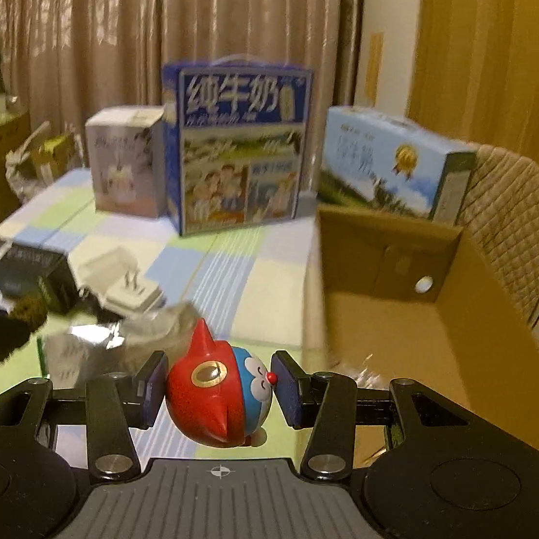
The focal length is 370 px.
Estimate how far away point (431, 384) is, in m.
0.363
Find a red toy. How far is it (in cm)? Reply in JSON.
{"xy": [219, 389], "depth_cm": 11.4}
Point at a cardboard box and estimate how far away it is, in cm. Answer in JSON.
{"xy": [386, 163], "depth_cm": 55.9}
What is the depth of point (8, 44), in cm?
147.7
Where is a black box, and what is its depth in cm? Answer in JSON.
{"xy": [22, 270], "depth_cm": 41.0}
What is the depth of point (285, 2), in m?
1.162
